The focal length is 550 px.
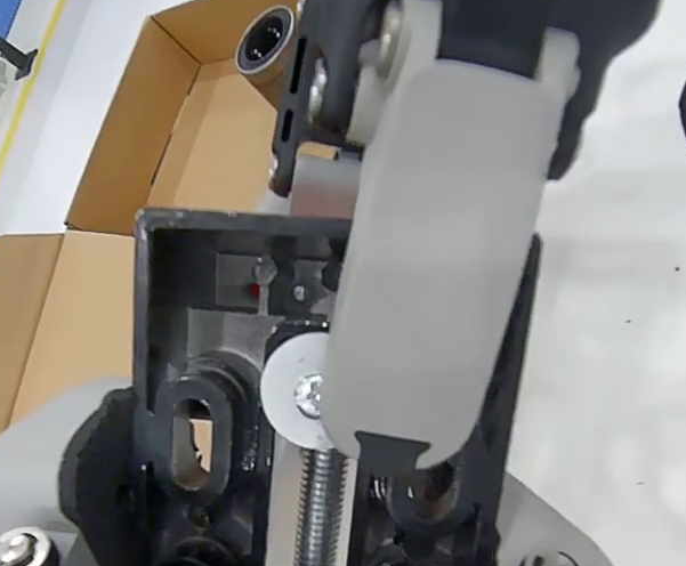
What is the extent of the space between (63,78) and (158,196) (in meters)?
2.33

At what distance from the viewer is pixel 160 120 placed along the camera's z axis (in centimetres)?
55.3

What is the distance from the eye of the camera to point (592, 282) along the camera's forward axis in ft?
0.96

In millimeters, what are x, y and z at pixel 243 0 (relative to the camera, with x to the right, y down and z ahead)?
(-80, -222, 486)

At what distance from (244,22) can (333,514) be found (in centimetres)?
49.4

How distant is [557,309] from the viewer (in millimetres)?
296

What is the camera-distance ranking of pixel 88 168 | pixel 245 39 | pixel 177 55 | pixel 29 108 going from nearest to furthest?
pixel 245 39 → pixel 88 168 → pixel 177 55 → pixel 29 108

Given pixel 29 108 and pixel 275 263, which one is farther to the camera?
pixel 29 108

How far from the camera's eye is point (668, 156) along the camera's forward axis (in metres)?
0.30

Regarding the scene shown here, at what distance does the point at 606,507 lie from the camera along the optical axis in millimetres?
243

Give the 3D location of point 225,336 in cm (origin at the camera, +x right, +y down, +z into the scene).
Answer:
(-2.2, 1.0, 10.3)

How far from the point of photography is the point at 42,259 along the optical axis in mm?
472

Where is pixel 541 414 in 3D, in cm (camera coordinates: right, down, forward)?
(10.1, 6.6, 27.6)

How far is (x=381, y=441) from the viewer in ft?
0.25

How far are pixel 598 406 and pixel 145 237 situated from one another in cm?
23.9

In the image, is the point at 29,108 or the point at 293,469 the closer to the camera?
the point at 293,469

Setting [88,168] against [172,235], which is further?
[88,168]

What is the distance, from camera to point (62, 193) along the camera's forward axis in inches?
83.22

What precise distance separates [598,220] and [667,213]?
0.03 metres

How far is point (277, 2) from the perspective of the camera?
1.553 ft

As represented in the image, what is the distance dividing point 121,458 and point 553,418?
235mm

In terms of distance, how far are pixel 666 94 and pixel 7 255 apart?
1.577 ft

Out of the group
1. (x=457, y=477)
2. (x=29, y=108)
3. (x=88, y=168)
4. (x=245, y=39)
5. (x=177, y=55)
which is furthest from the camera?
(x=29, y=108)
